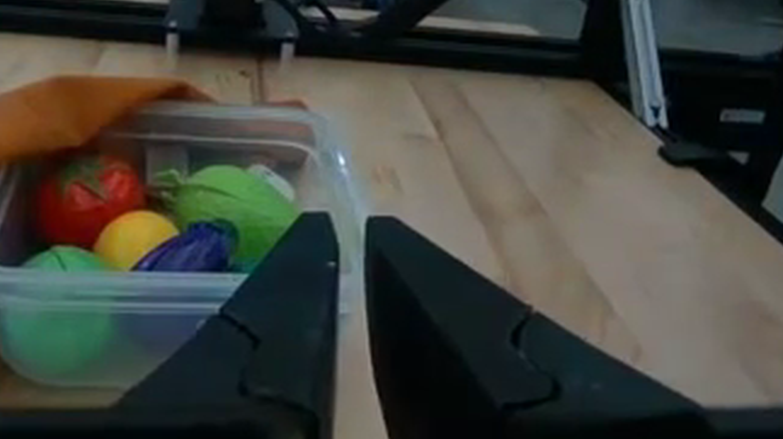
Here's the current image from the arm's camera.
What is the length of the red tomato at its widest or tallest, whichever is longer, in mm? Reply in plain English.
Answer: 54 millimeters.
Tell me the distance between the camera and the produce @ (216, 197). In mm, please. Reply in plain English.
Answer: Depth: 390 millimeters.
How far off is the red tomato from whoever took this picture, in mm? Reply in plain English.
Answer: 383 millimeters.
